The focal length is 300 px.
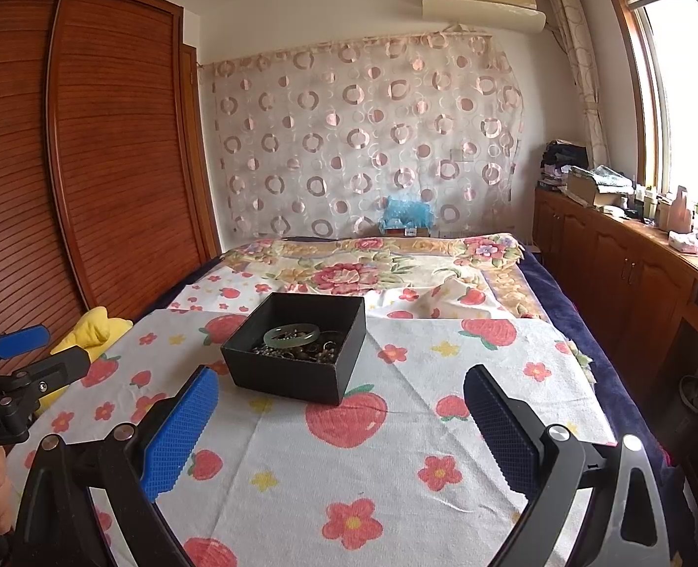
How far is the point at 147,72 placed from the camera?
810 mm

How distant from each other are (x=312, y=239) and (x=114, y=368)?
1308 millimetres

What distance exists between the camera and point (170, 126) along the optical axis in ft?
3.42

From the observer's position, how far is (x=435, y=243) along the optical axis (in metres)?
1.41

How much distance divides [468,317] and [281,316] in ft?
1.72

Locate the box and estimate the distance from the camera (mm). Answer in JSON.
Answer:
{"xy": [296, 346], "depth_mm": 338}

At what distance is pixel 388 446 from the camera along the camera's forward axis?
0.24 meters

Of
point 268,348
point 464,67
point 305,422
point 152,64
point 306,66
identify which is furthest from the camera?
point 306,66

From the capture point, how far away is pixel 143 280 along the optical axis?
3.209 ft

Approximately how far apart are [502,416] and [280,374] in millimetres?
240

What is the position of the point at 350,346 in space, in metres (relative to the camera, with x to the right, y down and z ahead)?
(0.002, 0.064, 0.308)

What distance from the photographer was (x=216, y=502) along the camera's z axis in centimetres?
18.4

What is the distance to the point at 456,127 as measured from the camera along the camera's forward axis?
1.77 metres

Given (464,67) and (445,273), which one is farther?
(464,67)

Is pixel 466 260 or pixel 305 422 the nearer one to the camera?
pixel 305 422

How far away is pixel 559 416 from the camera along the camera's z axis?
0.740 feet

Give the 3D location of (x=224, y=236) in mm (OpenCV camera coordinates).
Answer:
(-1038, -396, 2367)

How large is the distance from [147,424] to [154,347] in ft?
1.34
